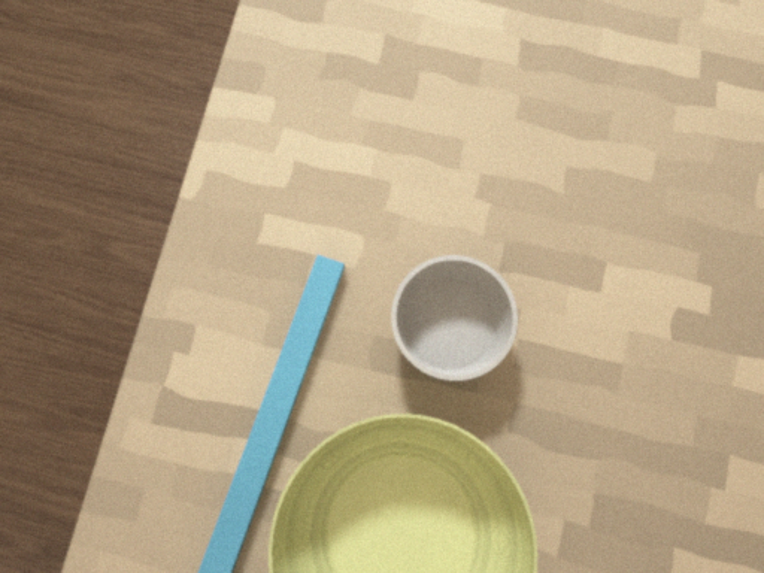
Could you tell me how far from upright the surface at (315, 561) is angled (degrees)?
47
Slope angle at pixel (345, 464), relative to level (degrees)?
43
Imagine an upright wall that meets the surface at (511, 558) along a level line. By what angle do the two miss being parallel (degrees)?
30
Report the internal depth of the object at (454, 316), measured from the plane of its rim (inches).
1.1
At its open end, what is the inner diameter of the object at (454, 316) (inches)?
2.4
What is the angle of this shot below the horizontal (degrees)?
80
